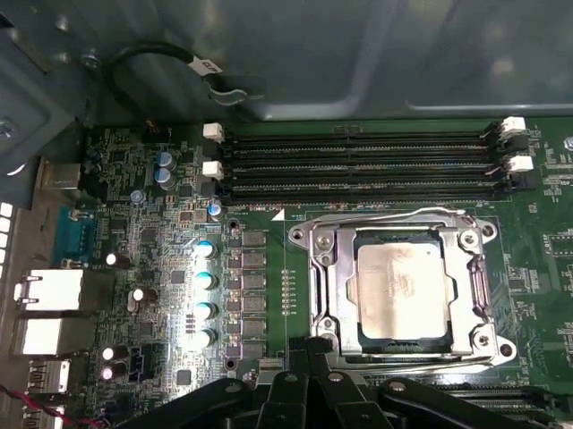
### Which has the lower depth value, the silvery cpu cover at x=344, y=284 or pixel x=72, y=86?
Pixel x=72, y=86 is nearer.

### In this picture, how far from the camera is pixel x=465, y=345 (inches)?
It's roughly 6.2 in from the lens.

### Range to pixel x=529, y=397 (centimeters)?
The depth is 15.3 cm.

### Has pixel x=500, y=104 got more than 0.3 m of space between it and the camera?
No.

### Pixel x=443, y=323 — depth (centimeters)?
Looks like 15.8 cm.

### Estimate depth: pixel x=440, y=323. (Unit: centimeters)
I'd estimate 15.8 cm.

